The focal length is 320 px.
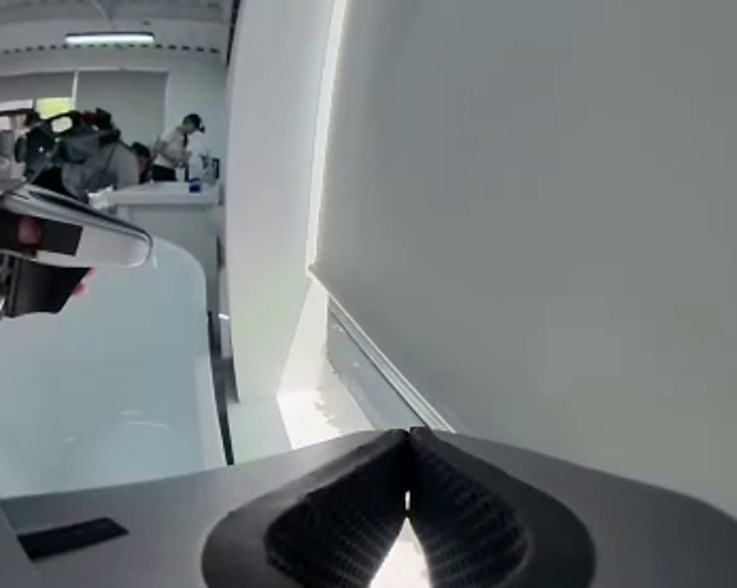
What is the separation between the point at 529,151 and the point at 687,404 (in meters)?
0.178

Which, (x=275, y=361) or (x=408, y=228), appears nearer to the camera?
(x=408, y=228)

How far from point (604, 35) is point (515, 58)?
0.234ft

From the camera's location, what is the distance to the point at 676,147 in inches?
4.17

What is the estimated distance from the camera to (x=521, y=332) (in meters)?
0.207

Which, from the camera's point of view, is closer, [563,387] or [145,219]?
[563,387]

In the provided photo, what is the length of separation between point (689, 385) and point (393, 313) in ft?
0.921

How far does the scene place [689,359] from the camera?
0.111m

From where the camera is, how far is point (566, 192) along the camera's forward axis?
168 mm

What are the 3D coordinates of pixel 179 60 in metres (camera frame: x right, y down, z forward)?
(-3.031, -3.522, 3.944)

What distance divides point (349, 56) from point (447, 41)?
0.285 metres

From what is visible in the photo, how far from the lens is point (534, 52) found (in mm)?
170

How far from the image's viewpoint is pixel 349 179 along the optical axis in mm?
468

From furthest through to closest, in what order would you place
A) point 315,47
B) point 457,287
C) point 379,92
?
point 315,47 → point 379,92 → point 457,287

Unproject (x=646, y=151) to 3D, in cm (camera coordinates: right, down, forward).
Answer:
(14.2, -7.2, 12.0)

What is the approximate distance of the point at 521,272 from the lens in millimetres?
204

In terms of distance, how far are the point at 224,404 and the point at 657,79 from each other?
85.2 cm

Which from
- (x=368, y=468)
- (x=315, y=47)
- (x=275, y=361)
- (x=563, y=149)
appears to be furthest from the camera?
(x=275, y=361)

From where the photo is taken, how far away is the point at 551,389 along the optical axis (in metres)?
0.186

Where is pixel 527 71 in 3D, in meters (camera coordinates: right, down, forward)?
(0.109, -0.156, 0.178)

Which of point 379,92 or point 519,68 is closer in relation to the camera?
point 519,68

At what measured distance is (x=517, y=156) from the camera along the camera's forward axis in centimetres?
19.8

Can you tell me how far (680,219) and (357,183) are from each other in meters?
0.390
